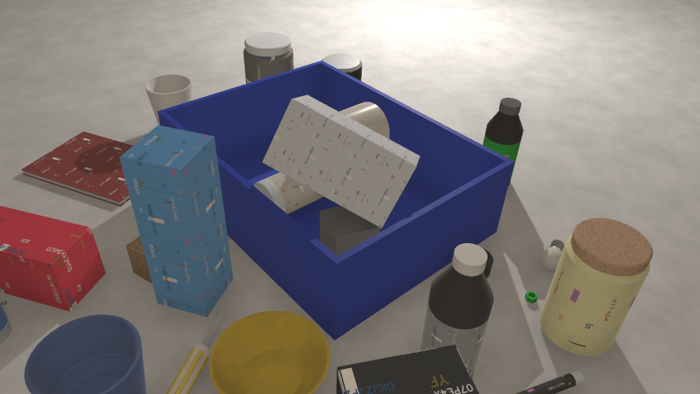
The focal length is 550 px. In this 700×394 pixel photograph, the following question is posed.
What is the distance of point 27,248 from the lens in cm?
61.4

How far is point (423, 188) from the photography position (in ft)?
2.811

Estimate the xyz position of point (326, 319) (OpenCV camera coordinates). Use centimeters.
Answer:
(-2.7, 13.8, 61.9)

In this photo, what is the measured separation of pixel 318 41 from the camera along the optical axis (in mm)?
1329

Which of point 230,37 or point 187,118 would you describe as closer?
point 187,118

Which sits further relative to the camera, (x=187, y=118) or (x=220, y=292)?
(x=187, y=118)

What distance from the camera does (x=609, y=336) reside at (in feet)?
1.951

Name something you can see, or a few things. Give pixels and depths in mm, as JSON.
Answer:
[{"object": "box", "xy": [180, 216], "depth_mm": 554}, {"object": "bowl", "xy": [269, 356], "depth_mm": 599}, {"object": "bottle", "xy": [459, 306], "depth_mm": 504}, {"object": "jar", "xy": [594, 285], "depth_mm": 552}]

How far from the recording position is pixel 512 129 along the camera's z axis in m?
0.807

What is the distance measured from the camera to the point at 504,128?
0.807 meters

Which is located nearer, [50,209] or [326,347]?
[326,347]

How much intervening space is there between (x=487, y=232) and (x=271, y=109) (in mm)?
406

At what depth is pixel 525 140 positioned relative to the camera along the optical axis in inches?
39.01

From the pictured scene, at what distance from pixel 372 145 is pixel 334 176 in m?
0.060

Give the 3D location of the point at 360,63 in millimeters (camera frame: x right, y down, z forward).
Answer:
(19, -235, 970)

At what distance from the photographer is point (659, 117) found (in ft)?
3.536

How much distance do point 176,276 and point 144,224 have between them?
73 mm

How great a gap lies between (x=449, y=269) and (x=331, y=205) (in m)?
0.329
